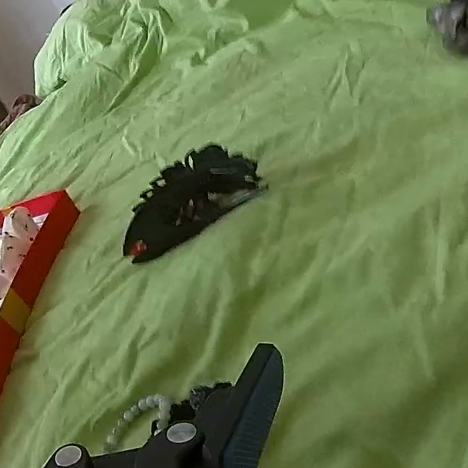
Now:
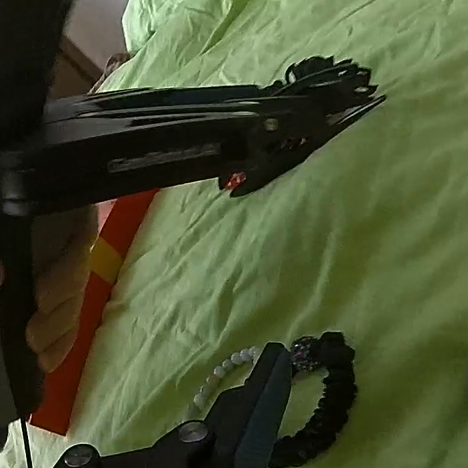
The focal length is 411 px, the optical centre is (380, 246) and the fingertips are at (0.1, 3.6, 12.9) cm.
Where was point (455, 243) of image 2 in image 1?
[319, 311]
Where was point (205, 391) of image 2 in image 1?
[117, 432]
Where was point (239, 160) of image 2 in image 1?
[142, 227]
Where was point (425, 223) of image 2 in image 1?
[296, 295]
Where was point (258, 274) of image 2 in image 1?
[160, 332]
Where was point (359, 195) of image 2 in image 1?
[243, 269]
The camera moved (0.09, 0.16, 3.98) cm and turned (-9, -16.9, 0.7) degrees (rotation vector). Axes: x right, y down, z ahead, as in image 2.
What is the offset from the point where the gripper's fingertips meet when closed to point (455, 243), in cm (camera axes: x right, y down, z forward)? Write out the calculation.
Match in image 1: (319, 311)
Lens distortion: too large to triangulate
Estimated depth ≈ 14.7 cm
Right of the camera = (x - centre x) · depth / focal length = (455 - 380) · 14.7 / 411 = 2.7 cm
Down from the camera = (y - centre y) · depth / focal length = (243 - 246) · 14.7 / 411 = -0.1 cm
From the fingertips = (right, down, depth) - fingertips = (2.7, -0.1, 14.7) - (0.1, 3.6, 12.9) = (2.6, -3.7, 1.8) cm
Would the fingertips close on that exact spot? no
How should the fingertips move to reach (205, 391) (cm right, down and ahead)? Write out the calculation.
Match in image 1: (117, 432)
Lens distortion: too large to triangulate
Estimated depth ≈ 16.5 cm
Right of the camera ≈ -7.9 cm
Down from the camera ≈ 6.5 cm
From the fingertips = (right, down, depth) - fingertips = (-7.9, 6.5, 16.5) - (0.1, 3.6, 12.9) = (-8.0, 2.9, 3.6) cm
Would the fingertips close on that exact spot? no
